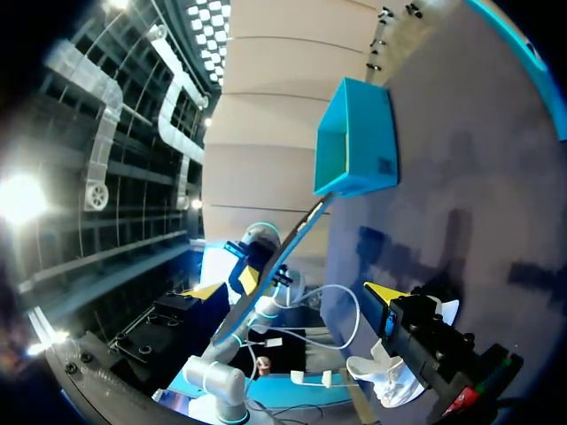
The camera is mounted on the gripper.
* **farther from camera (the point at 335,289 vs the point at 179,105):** The point at 179,105.
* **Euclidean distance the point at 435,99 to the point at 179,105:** 559 cm.
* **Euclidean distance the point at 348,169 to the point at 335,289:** 61 cm.
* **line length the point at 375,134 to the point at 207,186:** 185 cm.
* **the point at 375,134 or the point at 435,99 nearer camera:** The point at 435,99.
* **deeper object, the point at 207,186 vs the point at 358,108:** The point at 207,186.
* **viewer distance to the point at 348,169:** 39 cm.
